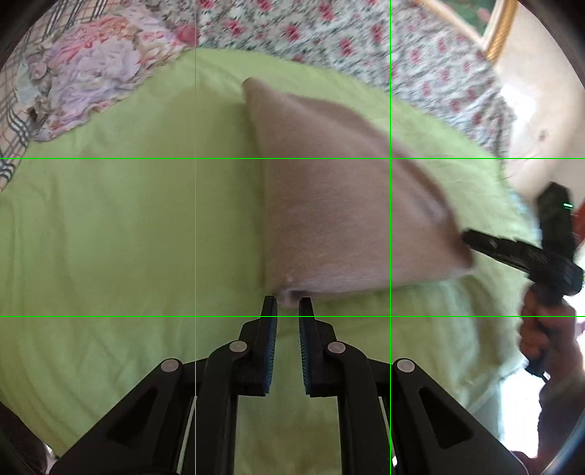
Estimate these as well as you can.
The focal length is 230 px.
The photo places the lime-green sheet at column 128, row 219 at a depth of 14.8 centimetres.
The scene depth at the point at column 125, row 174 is 17.2 centimetres.
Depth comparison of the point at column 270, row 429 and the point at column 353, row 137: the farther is the point at column 353, row 137.
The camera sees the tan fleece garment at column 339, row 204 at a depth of 13.1 centimetres.
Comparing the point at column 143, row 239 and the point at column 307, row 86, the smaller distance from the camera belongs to the point at column 143, row 239.
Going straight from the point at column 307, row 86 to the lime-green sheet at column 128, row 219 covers 43.7 centimetres.
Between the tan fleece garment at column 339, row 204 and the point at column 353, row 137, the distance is 10.1 centimetres.
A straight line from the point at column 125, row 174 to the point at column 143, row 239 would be 8.9 centimetres long.
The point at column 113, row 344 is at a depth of 9.7 centimetres.
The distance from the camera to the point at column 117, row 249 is 13.1 centimetres.
